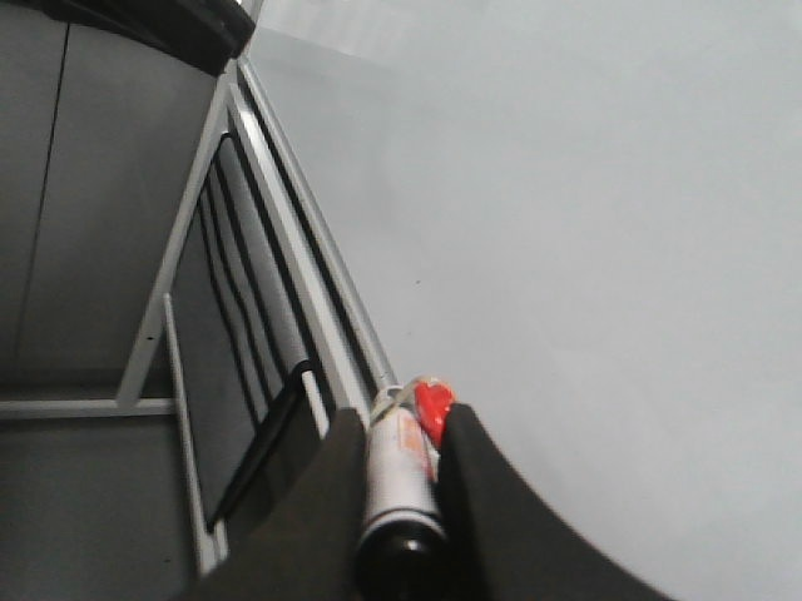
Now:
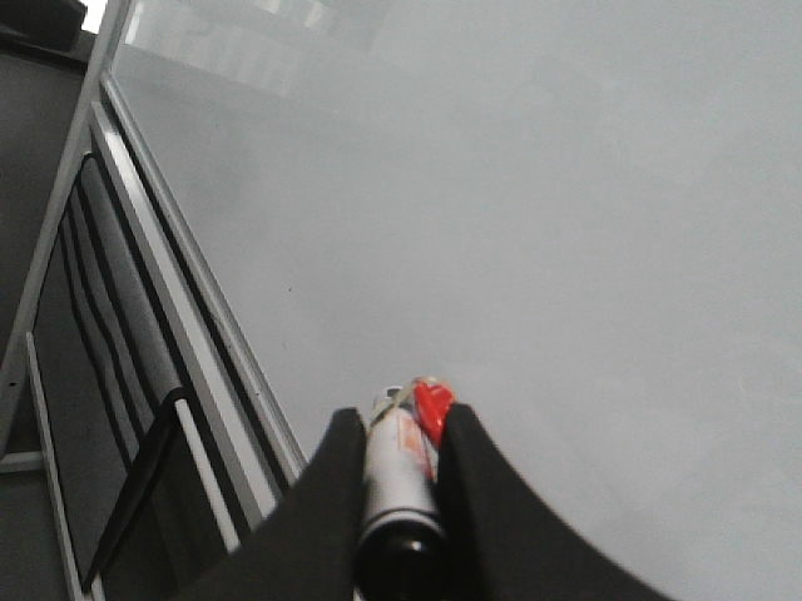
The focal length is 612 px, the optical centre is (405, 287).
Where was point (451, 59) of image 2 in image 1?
[600, 69]
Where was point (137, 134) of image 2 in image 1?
[272, 117]
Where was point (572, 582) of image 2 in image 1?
on the gripper
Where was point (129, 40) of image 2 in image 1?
[265, 24]
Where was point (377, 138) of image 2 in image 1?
[516, 143]
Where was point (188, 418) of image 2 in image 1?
[314, 389]
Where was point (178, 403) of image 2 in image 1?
[305, 375]
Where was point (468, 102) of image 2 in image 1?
[615, 114]
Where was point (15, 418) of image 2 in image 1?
[150, 368]
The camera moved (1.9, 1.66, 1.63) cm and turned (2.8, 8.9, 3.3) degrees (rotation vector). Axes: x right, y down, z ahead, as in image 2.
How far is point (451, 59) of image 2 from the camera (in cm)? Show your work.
Match in image 1: (600, 69)
Lens distortion: small
Without the rotation = (600, 69) rotated by (-2.8, -8.9, -3.3) degrees = (486, 101)
Parallax in y = 101 − 59 = 42 px
Pixels from centre = 101 − 287 = -186 px
Depth = (focal length × move down − pixels from centre × move ahead) / parallax = (612 × 1.66 − (-186) × 1.63) / 42 = (1015.92 − (-303.18)) / 42 = 1319.1 / 42 = 31.4 cm
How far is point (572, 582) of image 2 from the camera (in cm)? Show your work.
Match in image 1: it moves with the camera, so can't triangulate
Depth by eye ≈ 6.3 cm
